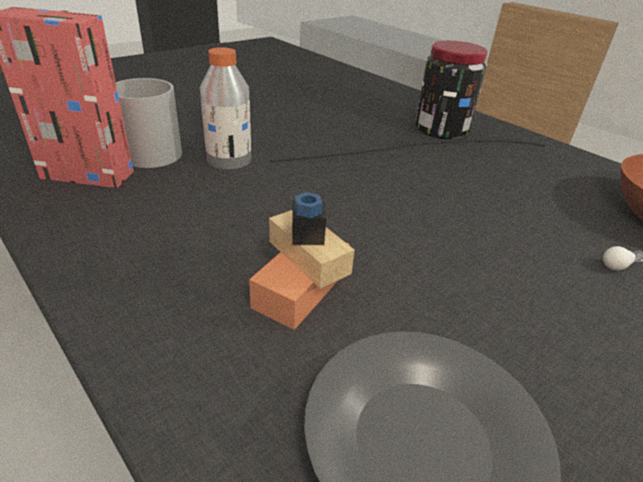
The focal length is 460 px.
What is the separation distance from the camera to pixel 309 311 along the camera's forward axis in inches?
15.14

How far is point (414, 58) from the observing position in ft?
5.76

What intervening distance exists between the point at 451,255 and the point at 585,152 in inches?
14.81

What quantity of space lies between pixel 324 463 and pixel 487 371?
135 mm

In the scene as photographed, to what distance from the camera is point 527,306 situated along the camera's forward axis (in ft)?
1.33

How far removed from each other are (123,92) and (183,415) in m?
0.43

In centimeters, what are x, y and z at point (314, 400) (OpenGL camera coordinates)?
(-0.4, -10.2, -29.4)

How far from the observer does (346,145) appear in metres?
0.66

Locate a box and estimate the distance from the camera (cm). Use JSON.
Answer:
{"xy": [65, 95], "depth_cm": 46.6}

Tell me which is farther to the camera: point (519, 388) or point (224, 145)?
point (224, 145)

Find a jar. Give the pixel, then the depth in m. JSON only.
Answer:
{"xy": [451, 88], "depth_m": 0.645}

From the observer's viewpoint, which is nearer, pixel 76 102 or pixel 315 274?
pixel 315 274

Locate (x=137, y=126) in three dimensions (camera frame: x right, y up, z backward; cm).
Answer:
(-21.4, 13.3, -53.7)

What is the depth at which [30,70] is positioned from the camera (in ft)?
1.49

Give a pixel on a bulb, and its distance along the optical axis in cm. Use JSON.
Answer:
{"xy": [621, 258], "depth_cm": 44.2}

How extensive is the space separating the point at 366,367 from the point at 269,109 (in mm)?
533

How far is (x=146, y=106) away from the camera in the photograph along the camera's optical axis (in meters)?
0.53

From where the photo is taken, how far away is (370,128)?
71.2cm

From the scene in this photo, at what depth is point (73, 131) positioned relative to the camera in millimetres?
489

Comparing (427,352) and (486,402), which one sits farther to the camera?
(427,352)

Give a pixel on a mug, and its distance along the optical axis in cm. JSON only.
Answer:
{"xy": [149, 121], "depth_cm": 53.7}
